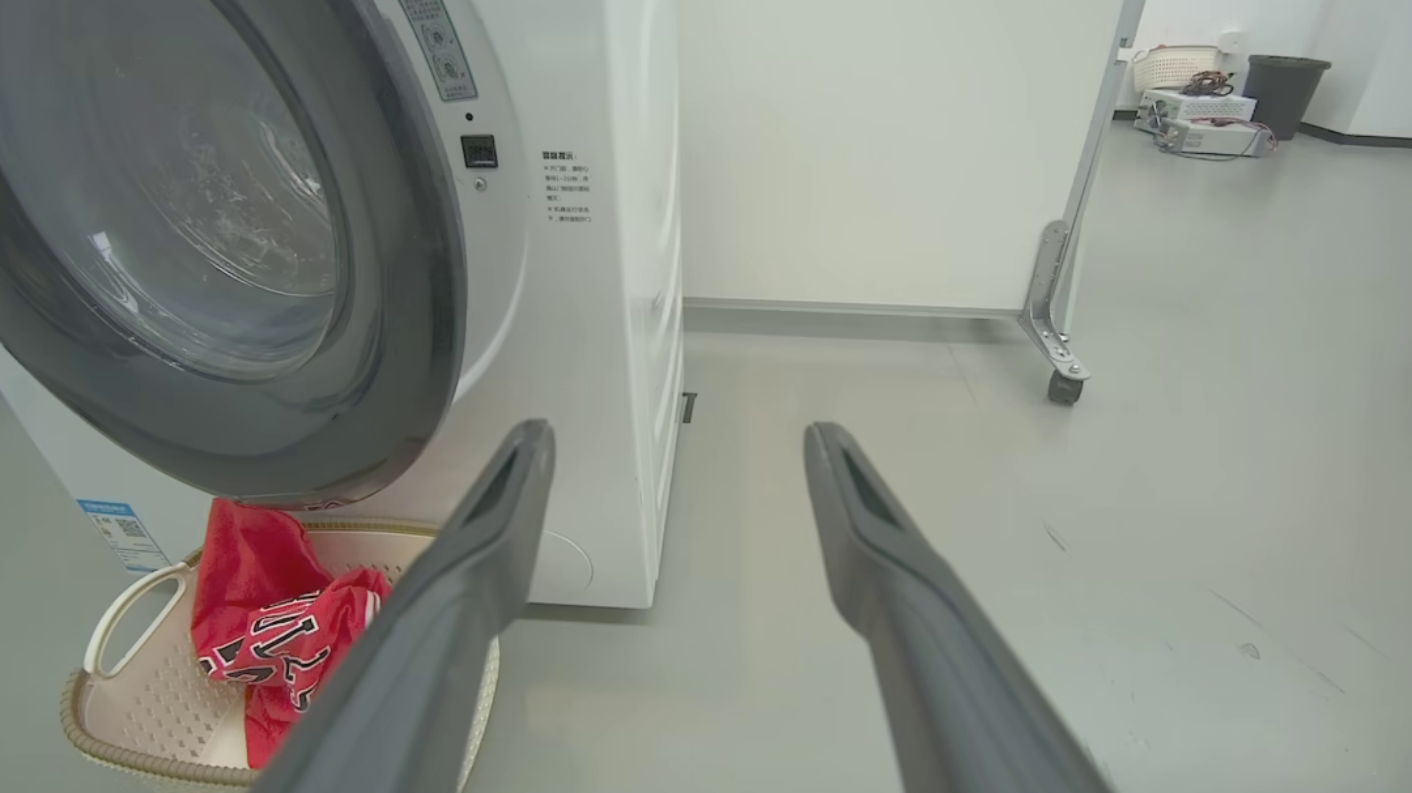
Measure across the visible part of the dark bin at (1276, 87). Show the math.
True size ≈ 23.9 cm
Opposite edges: (1248, 73), (1308, 104)
Size in the image = √((1308 - 1248)² + (104 - 73)²) = 68 px
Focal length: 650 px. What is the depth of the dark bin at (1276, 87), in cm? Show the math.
Distance from the camera = focal length · true size / size in the image = 650 · 23.9 / 68 = 228.5 cm
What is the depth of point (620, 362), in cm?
47.0
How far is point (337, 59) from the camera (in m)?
0.295
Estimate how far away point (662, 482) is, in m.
0.690
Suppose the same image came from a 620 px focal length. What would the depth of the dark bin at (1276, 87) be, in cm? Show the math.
Distance from the camera = focal length · true size / size in the image = 620 · 23.9 / 68 = 217.9 cm
